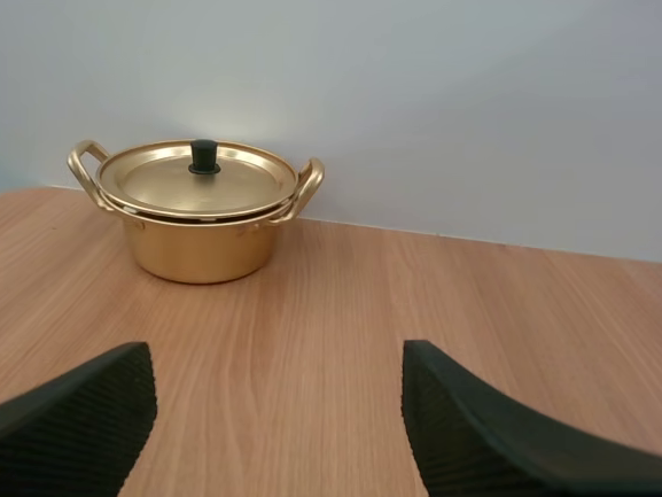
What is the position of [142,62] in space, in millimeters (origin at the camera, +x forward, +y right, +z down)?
(431, -184, -182)

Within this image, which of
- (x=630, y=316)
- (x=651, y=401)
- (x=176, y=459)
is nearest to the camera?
(x=176, y=459)

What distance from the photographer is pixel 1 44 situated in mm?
429

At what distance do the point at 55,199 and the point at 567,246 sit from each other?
0.57 m

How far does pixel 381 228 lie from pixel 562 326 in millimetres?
207

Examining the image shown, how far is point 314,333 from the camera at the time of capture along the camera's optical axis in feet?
1.12

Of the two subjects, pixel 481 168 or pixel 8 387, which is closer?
pixel 8 387

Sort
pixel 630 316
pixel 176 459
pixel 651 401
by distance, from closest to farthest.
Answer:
pixel 176 459 → pixel 651 401 → pixel 630 316

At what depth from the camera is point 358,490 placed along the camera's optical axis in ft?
0.78

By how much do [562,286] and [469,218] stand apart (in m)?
0.12

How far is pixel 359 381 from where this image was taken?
305mm

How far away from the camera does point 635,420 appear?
0.30m

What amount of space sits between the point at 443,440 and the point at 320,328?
0.26 meters

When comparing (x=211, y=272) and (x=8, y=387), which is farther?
(x=211, y=272)

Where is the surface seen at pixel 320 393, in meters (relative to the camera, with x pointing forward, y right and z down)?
(0.292, -0.007, 0.095)

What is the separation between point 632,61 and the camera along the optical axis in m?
0.41

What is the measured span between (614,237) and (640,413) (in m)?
0.25

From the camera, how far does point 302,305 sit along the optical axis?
0.37 metres

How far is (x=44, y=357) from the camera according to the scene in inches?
11.41

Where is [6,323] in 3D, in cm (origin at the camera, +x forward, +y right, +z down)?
(31.1, -23.1, 5.3)

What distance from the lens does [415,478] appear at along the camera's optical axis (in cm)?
24.7

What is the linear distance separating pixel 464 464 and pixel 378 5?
1.338 ft

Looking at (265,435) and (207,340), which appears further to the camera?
(207,340)
